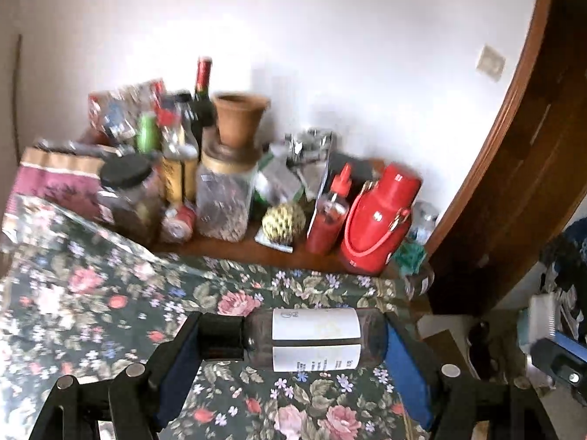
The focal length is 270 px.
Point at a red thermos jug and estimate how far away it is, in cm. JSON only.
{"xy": [376, 223], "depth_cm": 41.1}
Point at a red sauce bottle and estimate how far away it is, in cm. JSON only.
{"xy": [330, 213], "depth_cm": 45.0}
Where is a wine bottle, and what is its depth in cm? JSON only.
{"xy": [203, 91], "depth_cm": 41.8}
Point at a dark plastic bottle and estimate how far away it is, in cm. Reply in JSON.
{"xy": [315, 343], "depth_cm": 9.8}
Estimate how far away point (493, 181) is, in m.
1.284
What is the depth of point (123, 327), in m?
0.308
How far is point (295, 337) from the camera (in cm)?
9.8
